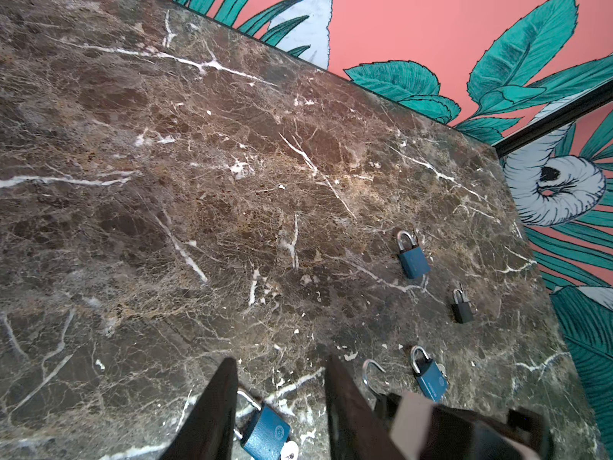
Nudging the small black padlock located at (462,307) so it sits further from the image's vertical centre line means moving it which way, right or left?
Right.
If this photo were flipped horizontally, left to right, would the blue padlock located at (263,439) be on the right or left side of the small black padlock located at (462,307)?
Right.
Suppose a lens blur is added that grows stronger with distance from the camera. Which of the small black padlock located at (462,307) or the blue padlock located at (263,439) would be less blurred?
The blue padlock.
